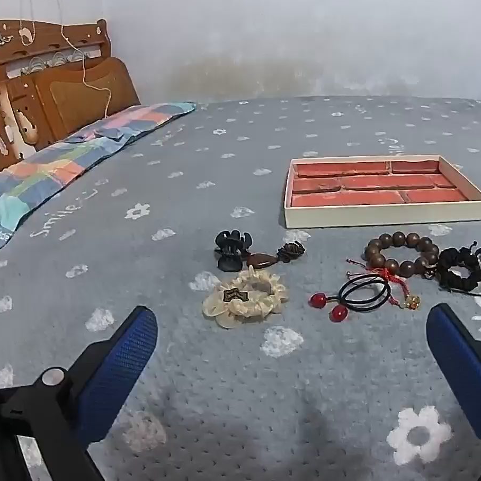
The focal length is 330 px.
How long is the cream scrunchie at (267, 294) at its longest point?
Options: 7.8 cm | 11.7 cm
7.8 cm
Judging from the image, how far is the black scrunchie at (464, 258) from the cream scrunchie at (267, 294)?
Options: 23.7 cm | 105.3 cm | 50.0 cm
23.7 cm
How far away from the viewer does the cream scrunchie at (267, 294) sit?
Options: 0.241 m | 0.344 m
0.344 m
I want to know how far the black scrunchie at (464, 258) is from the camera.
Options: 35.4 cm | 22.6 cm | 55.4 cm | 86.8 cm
35.4 cm
